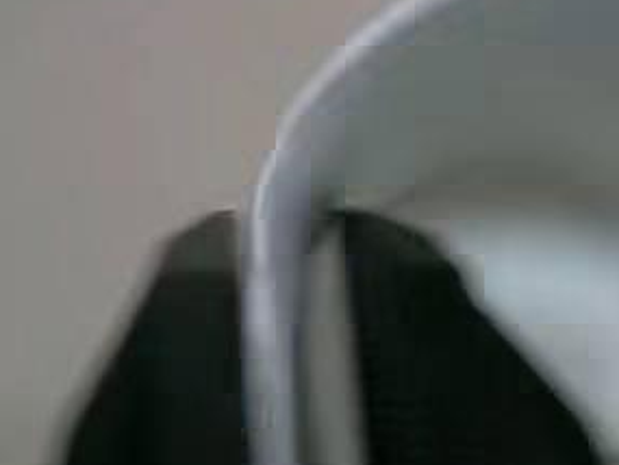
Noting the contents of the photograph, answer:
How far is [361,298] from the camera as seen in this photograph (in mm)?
76

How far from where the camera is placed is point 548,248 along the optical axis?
0.124 meters

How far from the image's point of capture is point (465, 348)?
0.073m

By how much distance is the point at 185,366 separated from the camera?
0.069m

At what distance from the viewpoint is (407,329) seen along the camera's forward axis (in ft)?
0.241

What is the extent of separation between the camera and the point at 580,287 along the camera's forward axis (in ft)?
0.414

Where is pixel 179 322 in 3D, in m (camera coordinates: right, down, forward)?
(-0.011, 0.008, 0.072)

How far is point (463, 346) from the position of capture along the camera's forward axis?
73 millimetres

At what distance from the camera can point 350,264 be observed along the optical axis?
0.263ft

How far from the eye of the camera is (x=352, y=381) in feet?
0.242
